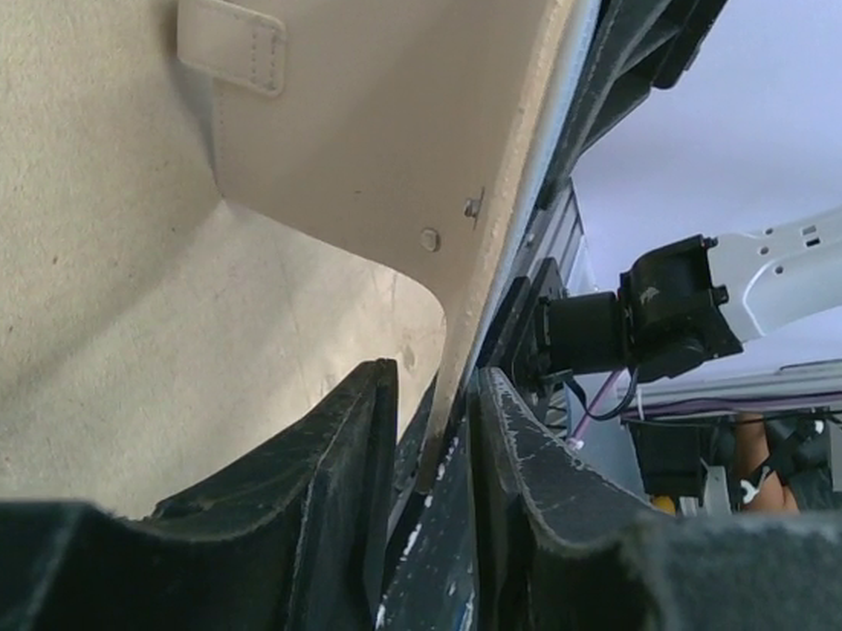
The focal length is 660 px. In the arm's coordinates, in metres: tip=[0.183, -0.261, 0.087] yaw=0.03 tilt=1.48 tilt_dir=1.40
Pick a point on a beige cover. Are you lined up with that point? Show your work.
Beige cover: pixel (376, 57)
Spot straight below the gripper: (155, 418)
Gap right in the picture ≈ -0.035 m, after correcting for the viewing angle (in raw pixels, the point is right of the landing spot)
Gap up in the picture ≈ 0.065 m
Picture right, in the arm's axes = (cos(yaw), sin(yaw)) = (cos(0.03), sin(0.03)) = (1.000, 0.030)
Picture up, in the arm's axes = (-sin(yaw), cos(yaw)) = (-0.030, 1.000)
Move = gap right * picture right + gap up * picture up = -0.035 * (1.000, 0.030) + 0.065 * (-0.030, 1.000) = (-0.037, 0.064) m
New position = tip + move = (0.183, -0.261) + (-0.037, 0.064) = (0.146, -0.197) m
Length of the move = sqrt((-0.037)^2 + 0.064^2) = 0.074 m
Lined up (within 0.02 m)? 0.074 >= 0.02, so no
